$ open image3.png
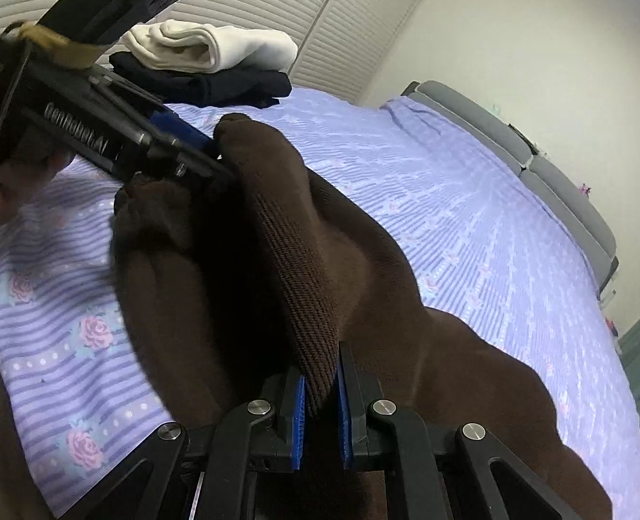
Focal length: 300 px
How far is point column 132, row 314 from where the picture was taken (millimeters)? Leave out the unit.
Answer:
120
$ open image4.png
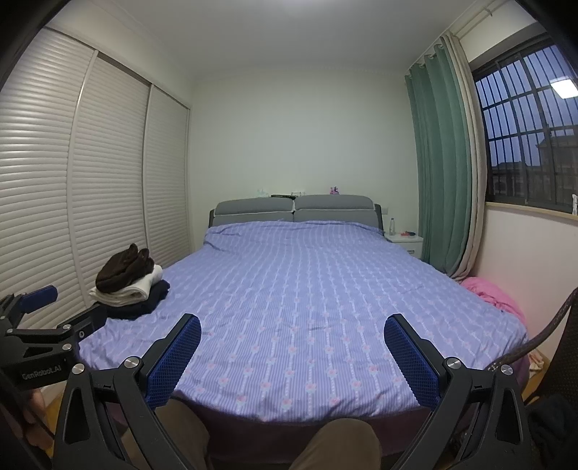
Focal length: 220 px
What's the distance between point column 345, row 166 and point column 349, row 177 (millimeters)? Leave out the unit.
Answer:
126
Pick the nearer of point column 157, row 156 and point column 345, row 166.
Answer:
point column 157, row 156
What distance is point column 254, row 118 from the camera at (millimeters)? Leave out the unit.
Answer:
2308
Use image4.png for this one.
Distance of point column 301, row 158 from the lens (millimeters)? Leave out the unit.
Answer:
2359
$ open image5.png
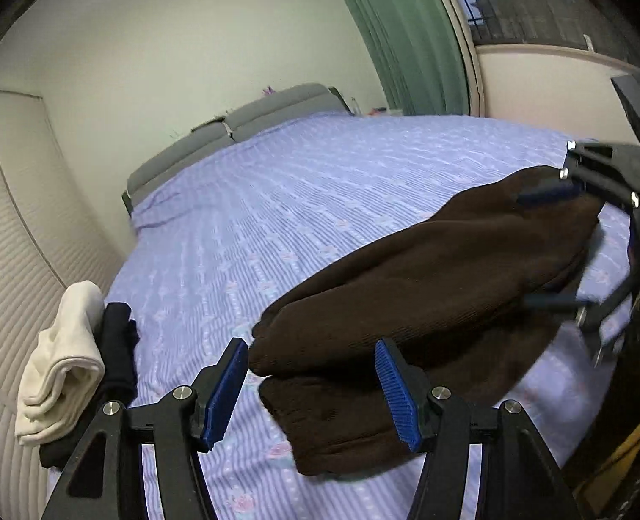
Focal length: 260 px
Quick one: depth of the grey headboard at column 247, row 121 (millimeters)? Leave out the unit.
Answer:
1642
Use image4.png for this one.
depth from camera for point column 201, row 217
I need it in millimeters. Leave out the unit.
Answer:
2551
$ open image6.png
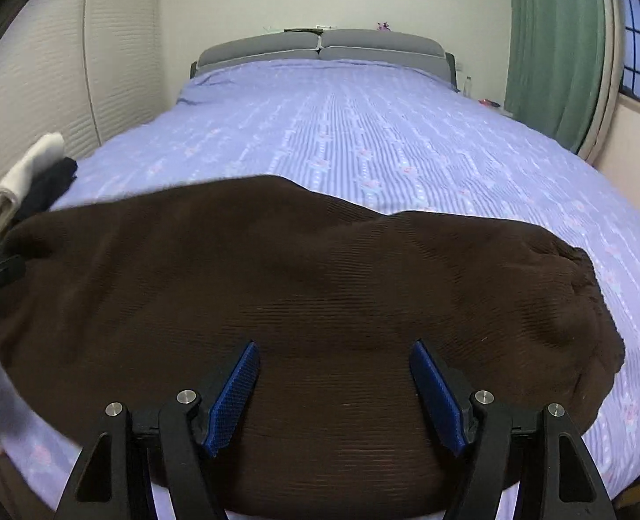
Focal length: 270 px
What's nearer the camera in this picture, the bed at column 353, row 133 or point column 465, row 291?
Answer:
point column 465, row 291
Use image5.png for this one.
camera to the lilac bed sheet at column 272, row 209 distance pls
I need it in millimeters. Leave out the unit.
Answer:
574
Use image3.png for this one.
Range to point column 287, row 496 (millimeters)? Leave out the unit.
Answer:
92
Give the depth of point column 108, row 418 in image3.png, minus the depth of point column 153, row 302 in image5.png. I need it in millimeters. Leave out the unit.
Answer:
-362
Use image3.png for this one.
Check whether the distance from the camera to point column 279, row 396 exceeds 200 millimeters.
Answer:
No.
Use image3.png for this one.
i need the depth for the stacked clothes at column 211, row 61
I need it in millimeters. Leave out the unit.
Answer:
376
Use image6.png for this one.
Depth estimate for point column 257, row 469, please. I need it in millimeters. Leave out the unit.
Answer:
69
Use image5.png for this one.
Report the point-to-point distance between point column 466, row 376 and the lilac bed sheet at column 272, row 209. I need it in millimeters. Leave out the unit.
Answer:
509
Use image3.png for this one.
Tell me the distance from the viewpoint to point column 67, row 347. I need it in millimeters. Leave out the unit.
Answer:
96
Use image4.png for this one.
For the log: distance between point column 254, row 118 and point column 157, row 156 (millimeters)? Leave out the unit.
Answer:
1197
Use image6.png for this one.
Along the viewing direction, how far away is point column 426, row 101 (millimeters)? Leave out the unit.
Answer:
680
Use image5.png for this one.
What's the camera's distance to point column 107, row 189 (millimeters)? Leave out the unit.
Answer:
1524
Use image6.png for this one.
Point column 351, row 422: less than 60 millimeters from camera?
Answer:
No.
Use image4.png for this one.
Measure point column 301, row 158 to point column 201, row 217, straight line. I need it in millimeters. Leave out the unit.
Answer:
1365
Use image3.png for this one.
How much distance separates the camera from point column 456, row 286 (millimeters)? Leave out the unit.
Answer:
289
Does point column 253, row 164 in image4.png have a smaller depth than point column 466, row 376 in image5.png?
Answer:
No.
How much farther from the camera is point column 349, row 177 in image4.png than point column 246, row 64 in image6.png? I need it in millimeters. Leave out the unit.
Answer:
1109
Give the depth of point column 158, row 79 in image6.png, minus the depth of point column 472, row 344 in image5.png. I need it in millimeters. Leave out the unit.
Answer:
1386
